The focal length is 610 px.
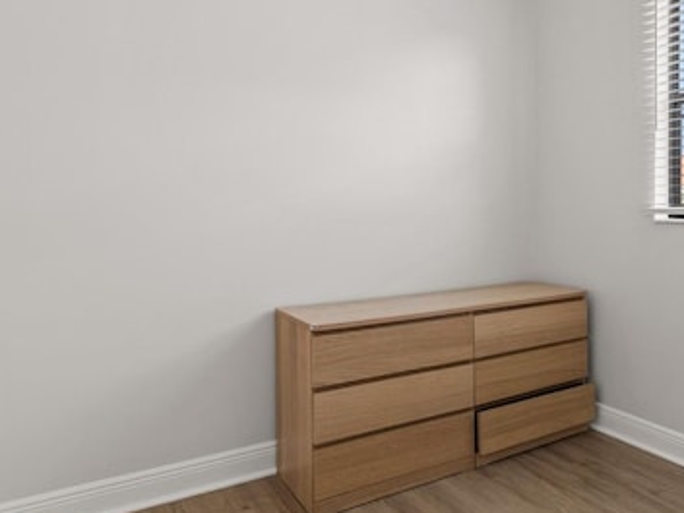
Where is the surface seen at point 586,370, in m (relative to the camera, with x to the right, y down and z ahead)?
(1.18, 0.55, 2.82)

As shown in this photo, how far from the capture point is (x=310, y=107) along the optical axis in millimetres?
2600

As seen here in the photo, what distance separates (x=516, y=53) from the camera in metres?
3.11

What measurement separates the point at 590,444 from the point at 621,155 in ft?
4.39

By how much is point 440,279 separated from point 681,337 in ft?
3.69

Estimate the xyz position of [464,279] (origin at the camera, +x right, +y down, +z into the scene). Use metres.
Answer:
(0.63, 0.12, 3.04)

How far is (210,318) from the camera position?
2.50 metres

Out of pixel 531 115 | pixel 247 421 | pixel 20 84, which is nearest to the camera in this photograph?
pixel 20 84

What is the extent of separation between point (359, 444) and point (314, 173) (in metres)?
1.11

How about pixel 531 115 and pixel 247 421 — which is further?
pixel 531 115

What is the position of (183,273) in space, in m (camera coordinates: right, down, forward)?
(-0.58, 0.06, 2.44)

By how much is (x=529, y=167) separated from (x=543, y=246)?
443 mm

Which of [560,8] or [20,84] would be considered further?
[560,8]

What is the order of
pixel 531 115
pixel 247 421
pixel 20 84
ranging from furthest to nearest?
pixel 531 115 → pixel 247 421 → pixel 20 84

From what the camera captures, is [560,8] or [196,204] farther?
[560,8]

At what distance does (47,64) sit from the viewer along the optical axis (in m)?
2.19

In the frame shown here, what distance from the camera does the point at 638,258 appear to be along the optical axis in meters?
2.58

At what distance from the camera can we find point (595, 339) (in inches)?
112

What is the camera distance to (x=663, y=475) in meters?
2.35

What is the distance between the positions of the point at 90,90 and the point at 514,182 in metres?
2.02

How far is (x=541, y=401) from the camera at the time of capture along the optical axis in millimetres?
2638

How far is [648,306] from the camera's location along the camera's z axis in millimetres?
2558

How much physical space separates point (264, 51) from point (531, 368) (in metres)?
1.77
